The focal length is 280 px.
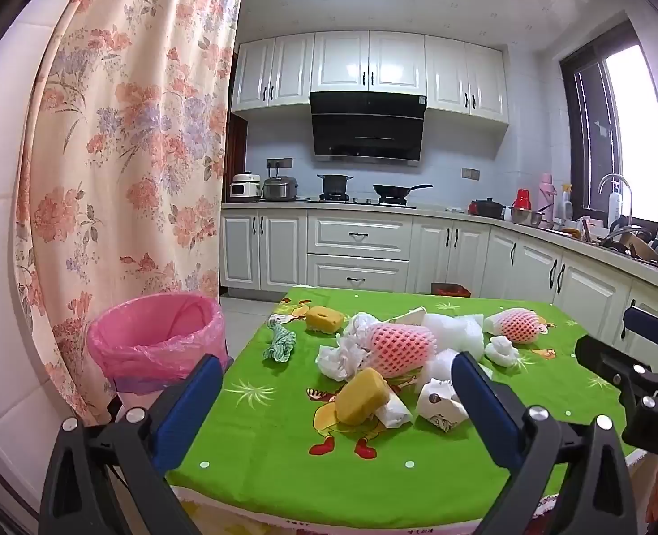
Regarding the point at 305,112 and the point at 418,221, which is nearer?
the point at 418,221

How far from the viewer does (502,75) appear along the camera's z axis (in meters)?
1.558

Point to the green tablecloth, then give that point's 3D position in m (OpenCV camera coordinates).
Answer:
(272,446), at (-0.065, 0.197, 0.255)

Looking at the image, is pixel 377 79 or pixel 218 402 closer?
pixel 218 402

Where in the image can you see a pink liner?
(157, 338)

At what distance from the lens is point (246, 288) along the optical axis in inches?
85.40

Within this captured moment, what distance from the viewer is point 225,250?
6.942 feet

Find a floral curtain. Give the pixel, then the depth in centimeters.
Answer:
[128, 163], 44.7 centimeters

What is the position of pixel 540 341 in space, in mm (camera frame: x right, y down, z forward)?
(449, 153, 445)

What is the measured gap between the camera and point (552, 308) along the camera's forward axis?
0.610 meters

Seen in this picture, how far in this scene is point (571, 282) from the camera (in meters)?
0.787

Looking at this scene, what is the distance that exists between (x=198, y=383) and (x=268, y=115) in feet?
8.474

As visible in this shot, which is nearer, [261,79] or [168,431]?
[168,431]

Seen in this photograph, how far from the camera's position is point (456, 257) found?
181.1cm

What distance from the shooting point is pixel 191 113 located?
2.015ft

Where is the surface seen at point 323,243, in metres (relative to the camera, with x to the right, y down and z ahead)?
(-0.042, -0.174, 1.961)

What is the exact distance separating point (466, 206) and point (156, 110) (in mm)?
2375

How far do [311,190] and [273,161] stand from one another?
484mm

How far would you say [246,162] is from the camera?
2475 millimetres

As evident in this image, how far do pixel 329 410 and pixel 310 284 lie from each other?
1741mm
